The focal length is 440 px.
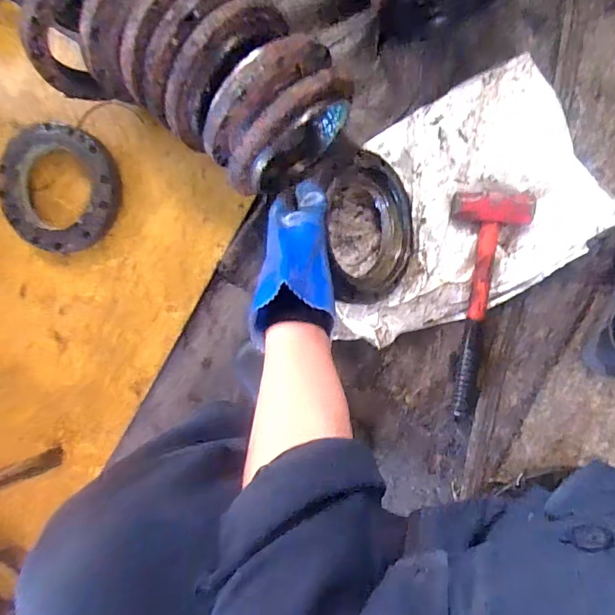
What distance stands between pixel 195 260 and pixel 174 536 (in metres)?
0.447

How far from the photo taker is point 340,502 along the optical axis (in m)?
0.279

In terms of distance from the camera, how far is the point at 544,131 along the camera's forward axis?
1.867ft

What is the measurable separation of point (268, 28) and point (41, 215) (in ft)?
1.578

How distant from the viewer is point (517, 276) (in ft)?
1.976

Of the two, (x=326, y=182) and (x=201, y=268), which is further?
(x=201, y=268)

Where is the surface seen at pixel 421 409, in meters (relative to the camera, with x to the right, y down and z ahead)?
(0.180, 0.161, 0.667)

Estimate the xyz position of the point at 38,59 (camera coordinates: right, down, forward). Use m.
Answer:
(-0.334, -0.311, 0.579)

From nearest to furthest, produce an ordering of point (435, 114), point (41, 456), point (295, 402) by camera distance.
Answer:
point (295, 402) → point (435, 114) → point (41, 456)

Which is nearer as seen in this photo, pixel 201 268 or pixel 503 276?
pixel 503 276

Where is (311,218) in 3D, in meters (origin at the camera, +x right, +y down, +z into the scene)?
(0.006, -0.094, 0.463)

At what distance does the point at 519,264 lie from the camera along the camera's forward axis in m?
0.595

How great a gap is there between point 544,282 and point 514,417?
206mm

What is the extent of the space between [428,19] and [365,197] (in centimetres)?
24.4

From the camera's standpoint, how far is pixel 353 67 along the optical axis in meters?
0.647

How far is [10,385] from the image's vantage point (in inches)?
33.04

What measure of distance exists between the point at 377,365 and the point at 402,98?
406mm

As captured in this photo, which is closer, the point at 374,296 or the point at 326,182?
the point at 326,182

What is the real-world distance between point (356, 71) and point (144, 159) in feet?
1.177

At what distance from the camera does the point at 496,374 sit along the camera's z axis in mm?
635

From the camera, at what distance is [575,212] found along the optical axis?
56.3 cm

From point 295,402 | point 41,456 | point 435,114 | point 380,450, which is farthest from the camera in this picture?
point 41,456

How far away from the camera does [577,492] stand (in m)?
0.316
